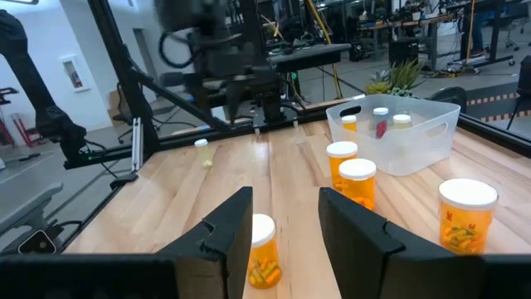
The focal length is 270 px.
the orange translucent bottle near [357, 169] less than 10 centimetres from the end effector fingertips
Nope
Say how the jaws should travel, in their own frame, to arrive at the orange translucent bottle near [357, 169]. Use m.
Right: 0.106 metres; down: 0.084 metres; forward: 0.213 metres
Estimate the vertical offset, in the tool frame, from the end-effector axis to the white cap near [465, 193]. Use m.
Down: 0.072 metres
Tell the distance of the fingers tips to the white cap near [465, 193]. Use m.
0.233 metres
